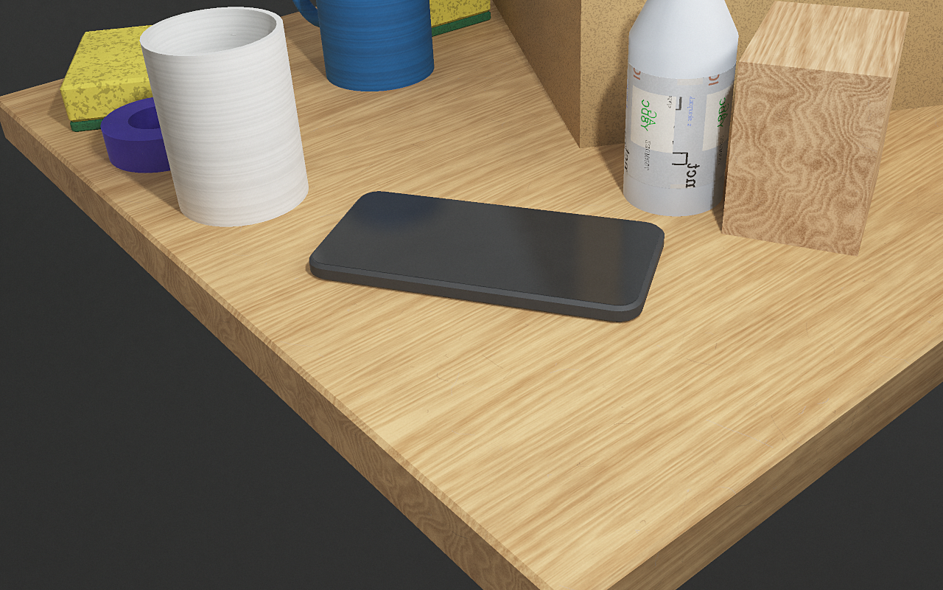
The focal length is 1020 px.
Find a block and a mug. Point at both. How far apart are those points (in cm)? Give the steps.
Block: at (812, 125), depth ≈ 42.5 cm
Mug: at (227, 114), depth ≈ 46.7 cm
Offset across the image ≈ 25.4 cm
Depth offset = 46.7 - 42.5 = 4.2 cm
Straight-line distance = √(offset across the image² + depth offset²) = √(25.4² + 4.2²) = 25.7 cm
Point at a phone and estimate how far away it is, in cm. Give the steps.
Pixel: (494, 254)
Edge pixels: (332, 229), (654, 275)
Apparent size = √((654 - 332)² + (275 - 229)²) = 325 px
Real size ≈ 15.0 cm
Distance from the camera = focal length · real size / apparent size = 1020 · 15.0 / 325 = 47.1 cm
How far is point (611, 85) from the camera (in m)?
0.53
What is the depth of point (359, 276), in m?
0.45
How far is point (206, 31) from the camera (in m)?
0.51
